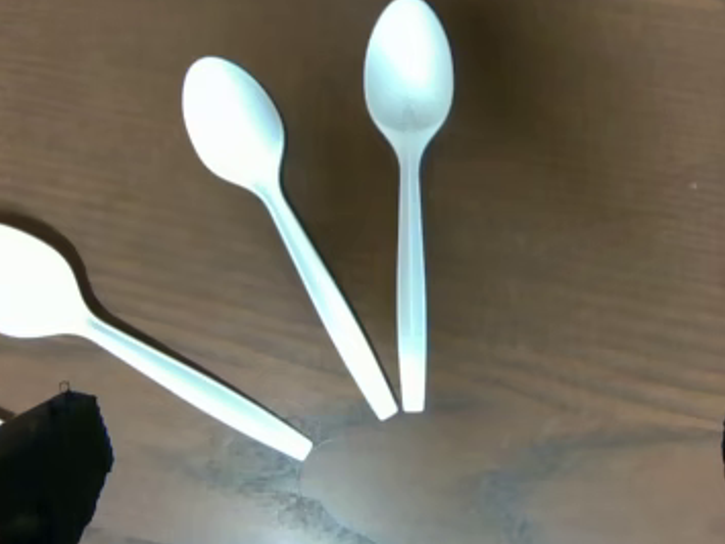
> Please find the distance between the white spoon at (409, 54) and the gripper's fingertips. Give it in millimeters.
206 mm
